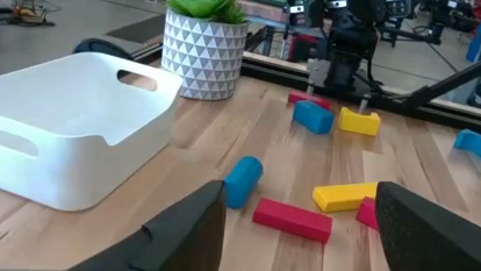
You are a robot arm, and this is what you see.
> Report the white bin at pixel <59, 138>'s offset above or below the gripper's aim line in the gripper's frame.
Down by 4.7 centimetres.
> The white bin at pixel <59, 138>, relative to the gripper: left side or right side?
Left.
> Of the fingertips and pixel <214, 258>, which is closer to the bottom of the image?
Pixel <214, 258>.
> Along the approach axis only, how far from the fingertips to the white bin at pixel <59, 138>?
About 17.6 centimetres.
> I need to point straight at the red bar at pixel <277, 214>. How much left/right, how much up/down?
Left by 0.7 centimetres / down by 14.3 centimetres.
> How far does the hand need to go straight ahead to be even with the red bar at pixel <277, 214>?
About 22.2 centimetres.
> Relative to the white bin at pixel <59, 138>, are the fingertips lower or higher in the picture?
Lower.
